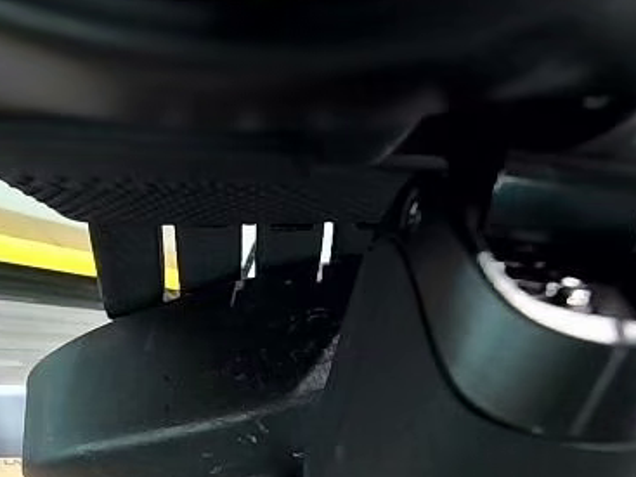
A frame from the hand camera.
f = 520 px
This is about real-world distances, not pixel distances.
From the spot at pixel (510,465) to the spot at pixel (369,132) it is 4 centimeters.
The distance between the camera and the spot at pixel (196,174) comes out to 6 centimeters.
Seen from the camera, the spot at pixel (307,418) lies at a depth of 9 centimeters.
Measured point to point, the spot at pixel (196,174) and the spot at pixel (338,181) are 2 centimeters apart.
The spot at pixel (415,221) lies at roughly 7 centimeters from the camera.
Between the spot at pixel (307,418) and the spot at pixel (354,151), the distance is 5 centimeters.
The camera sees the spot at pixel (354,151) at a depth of 6 centimeters.
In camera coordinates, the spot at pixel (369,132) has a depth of 6 centimeters.
